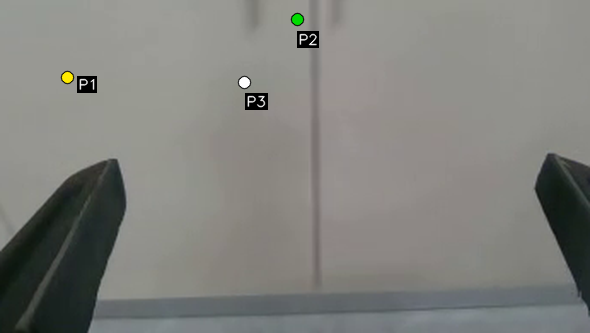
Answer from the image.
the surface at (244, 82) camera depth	59.9cm.
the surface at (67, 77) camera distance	58.8cm.
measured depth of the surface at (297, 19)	56.1cm.
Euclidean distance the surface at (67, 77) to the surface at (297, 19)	24.9cm.
